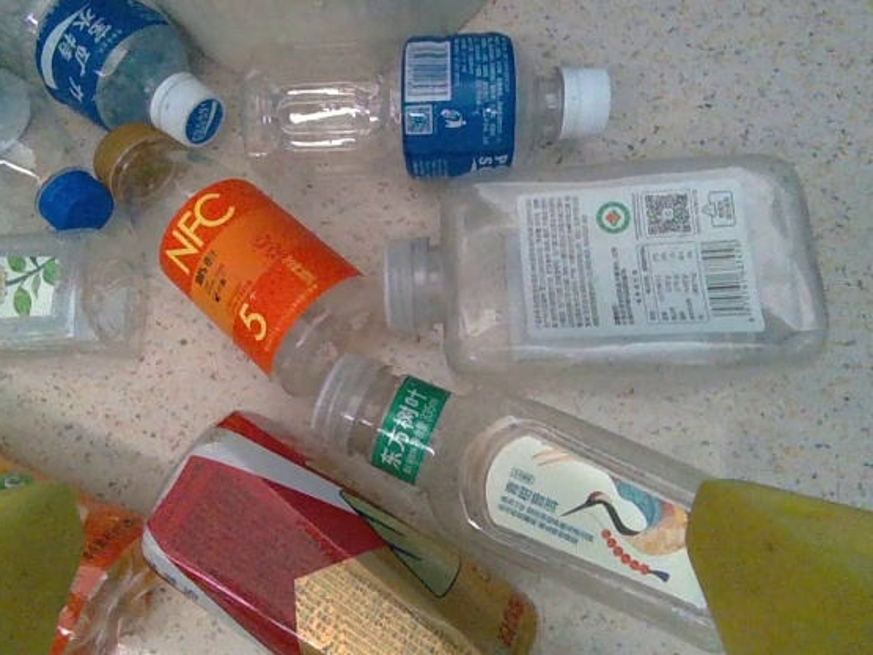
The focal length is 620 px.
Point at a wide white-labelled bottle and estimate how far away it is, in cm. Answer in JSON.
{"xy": [672, 262], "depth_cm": 23.2}
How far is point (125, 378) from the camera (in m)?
0.305
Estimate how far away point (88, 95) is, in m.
0.292
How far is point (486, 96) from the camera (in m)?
0.249
